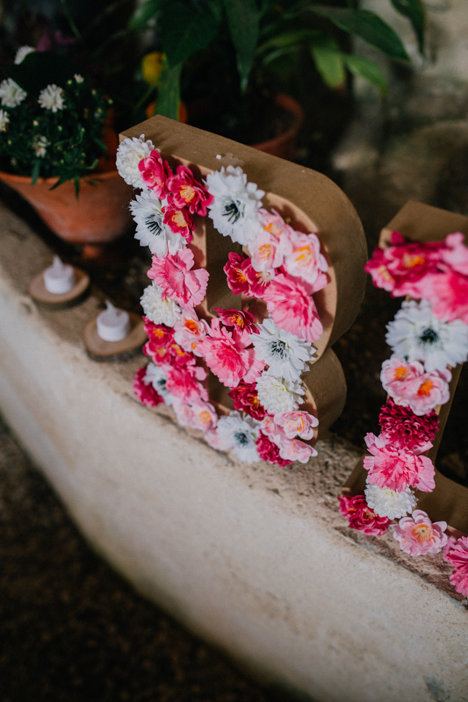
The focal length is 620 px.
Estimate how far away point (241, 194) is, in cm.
39.7
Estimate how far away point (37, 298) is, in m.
0.737
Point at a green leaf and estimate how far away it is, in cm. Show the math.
Position in the image: (364, 28)
Opposite edges: (308, 5), (408, 56)
Size in the image = √((408 - 308)² + (56 - 5)²) = 112 px
Physical size ≈ 12.7 cm
Depth = focal length × physical size / size in the image = 620 × 12.7 / 112 = 70.3 cm
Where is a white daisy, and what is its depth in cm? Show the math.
Position in the image: (234, 204)
Opposite edges: (222, 167), (247, 243)
Size in the image = √((247 - 222)² + (243 - 167)²) = 80 px
Physical size ≈ 5.2 cm
Depth = focal length × physical size / size in the image = 620 × 5.2 / 80 = 40.3 cm
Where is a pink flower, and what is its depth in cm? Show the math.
Position in the image: (397, 467)
Opposite edges: (367, 447), (435, 484)
Size in the image = √((435 - 367)² + (484 - 447)²) = 77 px
Physical size ≈ 5.8 cm
Depth = focal length × physical size / size in the image = 620 × 5.8 / 77 = 46.7 cm
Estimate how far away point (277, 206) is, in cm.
40.4
